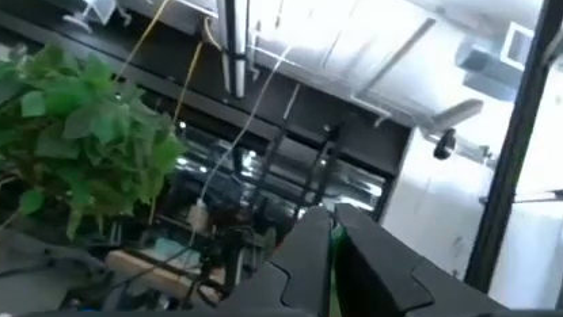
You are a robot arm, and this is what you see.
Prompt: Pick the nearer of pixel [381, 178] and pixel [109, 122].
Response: Closer: pixel [109, 122]

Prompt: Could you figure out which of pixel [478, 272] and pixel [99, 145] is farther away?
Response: I'd go with pixel [478, 272].

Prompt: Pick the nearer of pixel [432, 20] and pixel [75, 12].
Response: Pixel [432, 20] is in front.

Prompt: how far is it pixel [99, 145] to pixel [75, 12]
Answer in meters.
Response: approx 4.59 metres

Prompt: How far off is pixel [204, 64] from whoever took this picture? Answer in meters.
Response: It's roughly 4.56 metres from the lens.

